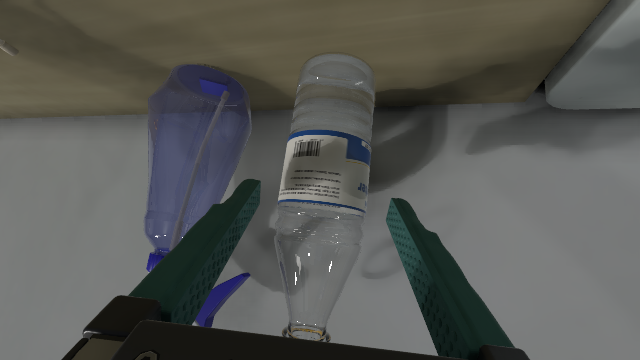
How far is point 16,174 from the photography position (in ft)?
1.326

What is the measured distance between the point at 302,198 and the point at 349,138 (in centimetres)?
5.1

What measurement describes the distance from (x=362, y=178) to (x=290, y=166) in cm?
5.0

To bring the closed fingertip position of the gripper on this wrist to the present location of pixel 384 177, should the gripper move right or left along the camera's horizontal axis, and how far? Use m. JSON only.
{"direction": "right", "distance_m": 0.057}

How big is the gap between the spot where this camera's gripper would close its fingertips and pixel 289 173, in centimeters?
3.2

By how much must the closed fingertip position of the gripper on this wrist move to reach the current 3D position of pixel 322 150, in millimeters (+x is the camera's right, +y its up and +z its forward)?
(-1, 32, 5)

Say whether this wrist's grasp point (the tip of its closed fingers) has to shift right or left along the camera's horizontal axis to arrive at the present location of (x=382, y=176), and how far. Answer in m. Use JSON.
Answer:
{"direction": "right", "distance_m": 0.055}

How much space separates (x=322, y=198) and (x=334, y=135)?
43 mm

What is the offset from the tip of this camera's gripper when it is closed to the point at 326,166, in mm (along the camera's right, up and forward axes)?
(1, 22, 2)

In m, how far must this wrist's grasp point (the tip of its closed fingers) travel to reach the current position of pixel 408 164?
0.110

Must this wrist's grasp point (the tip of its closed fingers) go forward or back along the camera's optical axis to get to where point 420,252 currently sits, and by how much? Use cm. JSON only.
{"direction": "back", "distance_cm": 5.5}

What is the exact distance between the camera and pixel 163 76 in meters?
0.255

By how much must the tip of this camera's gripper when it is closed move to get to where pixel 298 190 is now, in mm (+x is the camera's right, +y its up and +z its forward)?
(-17, 6, 3)

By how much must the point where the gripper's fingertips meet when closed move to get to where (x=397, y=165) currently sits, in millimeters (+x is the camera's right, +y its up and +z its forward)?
(68, 26, 76)

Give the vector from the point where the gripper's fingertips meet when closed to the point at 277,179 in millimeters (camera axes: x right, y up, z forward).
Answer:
(-47, 14, 107)

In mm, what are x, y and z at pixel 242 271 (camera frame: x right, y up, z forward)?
(-76, -90, 261)

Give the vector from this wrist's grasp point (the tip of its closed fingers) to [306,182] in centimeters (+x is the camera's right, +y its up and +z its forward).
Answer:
(-1.2, 1.2, 0.2)

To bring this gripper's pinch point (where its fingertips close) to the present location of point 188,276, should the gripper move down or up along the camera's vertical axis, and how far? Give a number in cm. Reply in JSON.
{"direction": "down", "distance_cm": 1.7}

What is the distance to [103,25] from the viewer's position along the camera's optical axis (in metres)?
0.196

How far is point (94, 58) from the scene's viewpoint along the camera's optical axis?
240 mm
